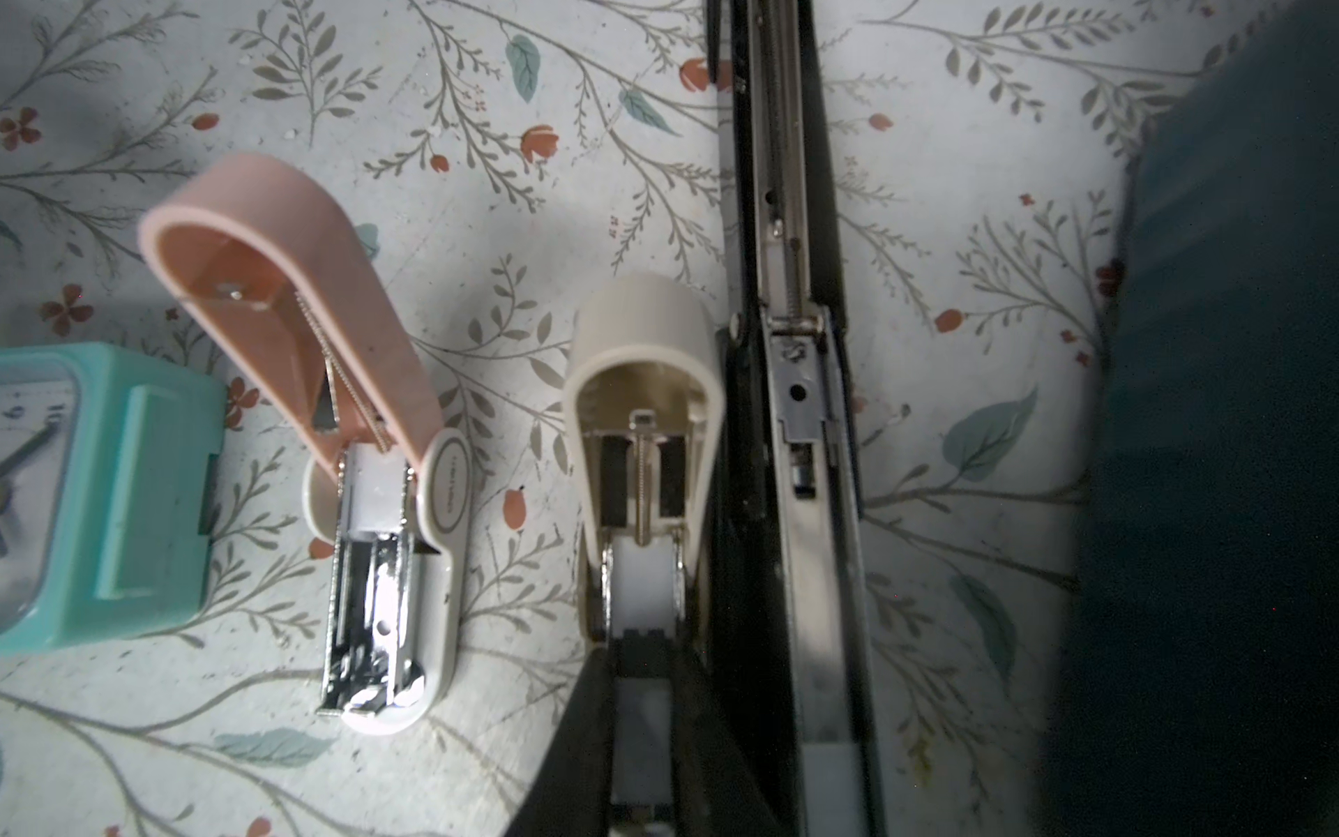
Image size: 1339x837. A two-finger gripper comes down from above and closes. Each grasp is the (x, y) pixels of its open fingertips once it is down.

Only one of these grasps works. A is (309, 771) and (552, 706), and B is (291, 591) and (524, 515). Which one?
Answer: B

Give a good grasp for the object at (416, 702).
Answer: [[157, 339], [518, 382]]

